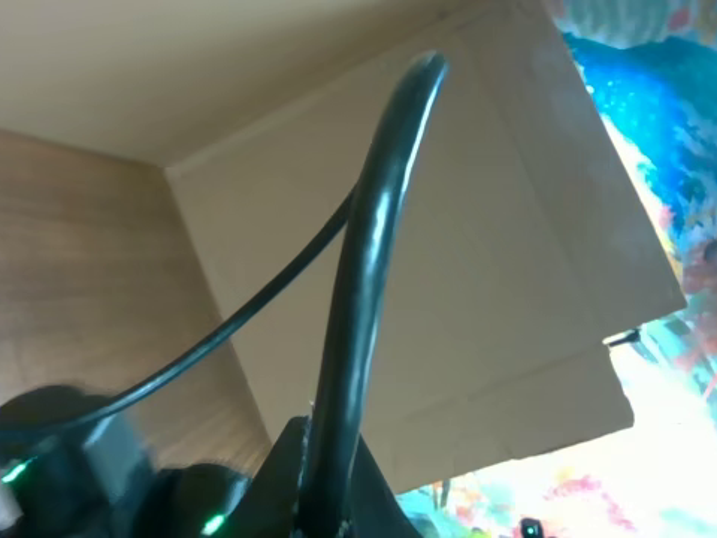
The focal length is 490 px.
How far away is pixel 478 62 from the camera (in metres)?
0.841

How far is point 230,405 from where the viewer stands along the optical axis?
2.942 ft

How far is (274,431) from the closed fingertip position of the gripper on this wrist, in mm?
947

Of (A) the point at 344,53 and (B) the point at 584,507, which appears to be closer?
(A) the point at 344,53

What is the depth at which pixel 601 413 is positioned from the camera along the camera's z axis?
839 mm

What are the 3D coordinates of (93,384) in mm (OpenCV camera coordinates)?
(-352, 154, 617)

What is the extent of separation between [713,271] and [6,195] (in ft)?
8.295

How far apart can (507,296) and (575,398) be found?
0.675 feet

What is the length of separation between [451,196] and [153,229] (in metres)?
0.547

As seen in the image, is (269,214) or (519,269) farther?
(269,214)

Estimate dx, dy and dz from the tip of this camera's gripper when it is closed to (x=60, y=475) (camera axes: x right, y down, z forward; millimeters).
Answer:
(-147, 74, 144)

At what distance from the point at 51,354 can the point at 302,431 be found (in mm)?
619

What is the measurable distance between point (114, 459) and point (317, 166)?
71.2 centimetres

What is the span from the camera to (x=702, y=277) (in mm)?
2179

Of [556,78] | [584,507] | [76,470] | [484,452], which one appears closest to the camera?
[76,470]

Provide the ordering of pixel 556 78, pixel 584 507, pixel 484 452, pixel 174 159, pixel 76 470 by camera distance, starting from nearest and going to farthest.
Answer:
pixel 76 470
pixel 556 78
pixel 484 452
pixel 174 159
pixel 584 507

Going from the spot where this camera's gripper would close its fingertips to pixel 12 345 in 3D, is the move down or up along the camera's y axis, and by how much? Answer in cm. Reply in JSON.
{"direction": "down", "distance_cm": 5.5}

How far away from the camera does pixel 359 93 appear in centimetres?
87.9

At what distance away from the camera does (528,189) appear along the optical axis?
0.840 meters

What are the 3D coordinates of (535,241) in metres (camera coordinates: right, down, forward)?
(0.299, -0.047, 0.843)

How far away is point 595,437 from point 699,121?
6.227 ft

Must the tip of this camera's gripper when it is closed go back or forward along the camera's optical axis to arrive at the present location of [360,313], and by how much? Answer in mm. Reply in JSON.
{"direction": "back", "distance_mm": 27}

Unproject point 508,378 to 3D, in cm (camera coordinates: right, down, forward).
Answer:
(26.1, 19.2, 86.4)

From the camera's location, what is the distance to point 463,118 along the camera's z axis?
33.45 inches

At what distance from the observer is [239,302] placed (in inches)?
38.17

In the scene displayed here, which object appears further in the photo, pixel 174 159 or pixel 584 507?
pixel 584 507

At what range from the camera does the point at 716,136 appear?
2133mm
